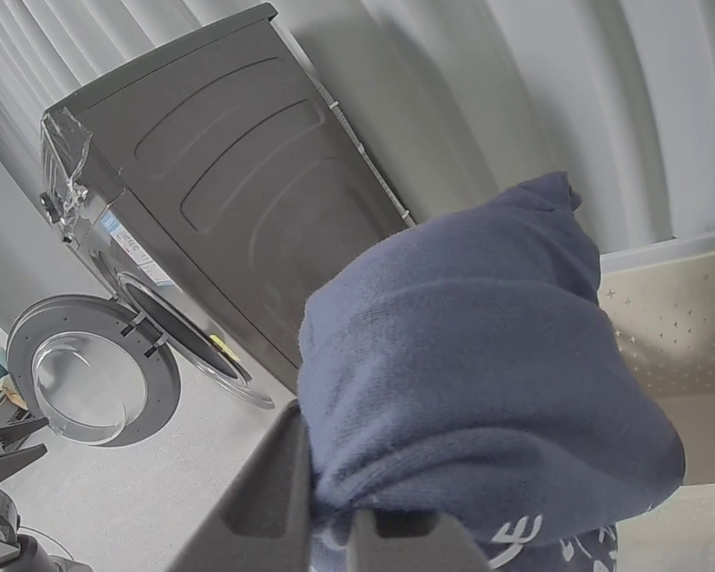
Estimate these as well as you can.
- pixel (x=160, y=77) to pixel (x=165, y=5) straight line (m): 0.63
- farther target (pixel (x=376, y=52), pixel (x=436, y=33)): pixel (x=376, y=52)
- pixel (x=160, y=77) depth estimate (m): 0.35
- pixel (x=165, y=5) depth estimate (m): 0.67
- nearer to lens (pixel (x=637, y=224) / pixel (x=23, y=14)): pixel (x=637, y=224)
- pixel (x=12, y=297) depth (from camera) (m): 2.98
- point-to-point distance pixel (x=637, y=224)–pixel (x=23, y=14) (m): 2.24
